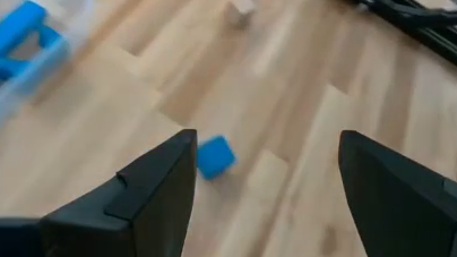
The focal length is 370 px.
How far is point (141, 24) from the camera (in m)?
0.453
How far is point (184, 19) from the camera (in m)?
0.482
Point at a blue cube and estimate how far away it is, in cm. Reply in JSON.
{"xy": [217, 159], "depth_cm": 36.7}
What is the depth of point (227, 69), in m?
0.465
